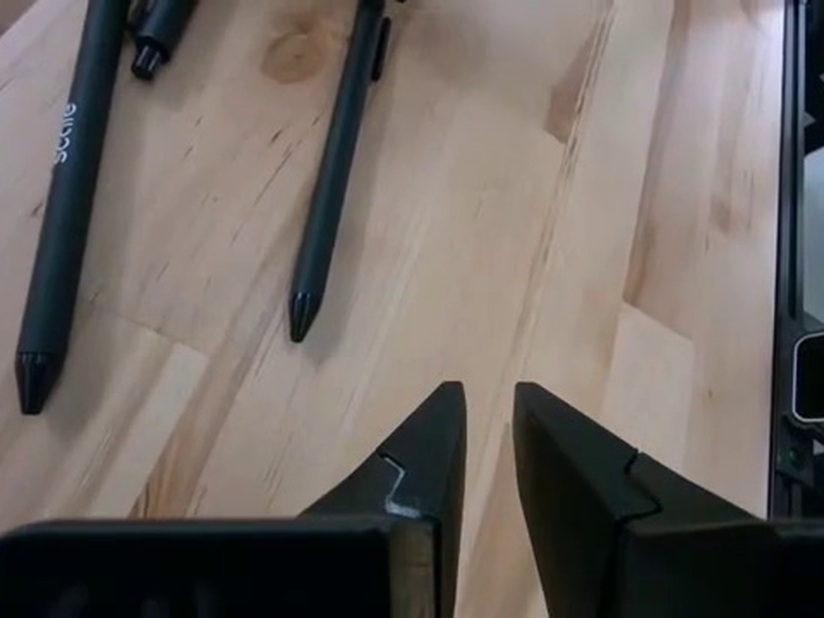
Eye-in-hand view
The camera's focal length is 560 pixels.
What lateral offset do the fingertips have to make up to be aligned with the dark pen at x=366, y=54? 41 millimeters to the left
Give the up/down error between the gripper's forward axis and the dark pen at x=366, y=54, measured in the wrist camera view. 76 millimeters up
What's the depth to the dark pen at x=366, y=54? 202 millimeters
